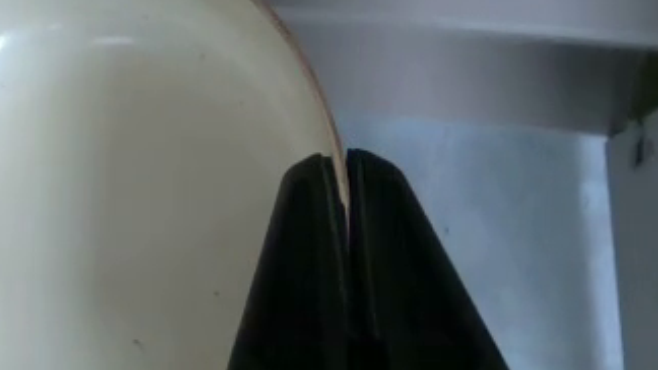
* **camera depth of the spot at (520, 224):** 805 millimeters
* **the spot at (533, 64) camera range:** 703 millimeters
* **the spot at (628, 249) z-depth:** 634 millimeters
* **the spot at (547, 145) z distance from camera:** 800 millimeters
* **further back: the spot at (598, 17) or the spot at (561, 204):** The spot at (561, 204)
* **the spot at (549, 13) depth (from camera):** 436 millimeters
